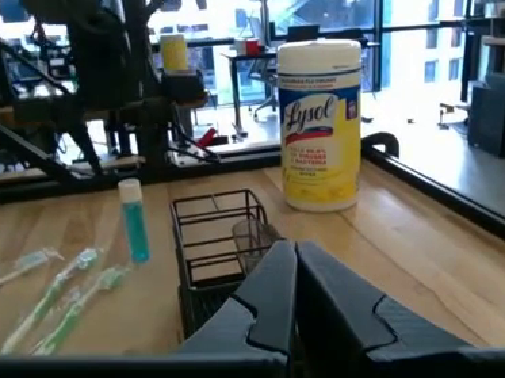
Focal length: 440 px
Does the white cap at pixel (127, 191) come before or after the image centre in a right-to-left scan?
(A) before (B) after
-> (B)
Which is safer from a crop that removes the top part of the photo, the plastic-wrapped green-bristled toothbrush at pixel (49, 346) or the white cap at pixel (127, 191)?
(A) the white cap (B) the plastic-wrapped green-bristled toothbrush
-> (B)
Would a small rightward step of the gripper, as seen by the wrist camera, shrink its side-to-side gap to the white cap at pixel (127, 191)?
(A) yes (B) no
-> (B)
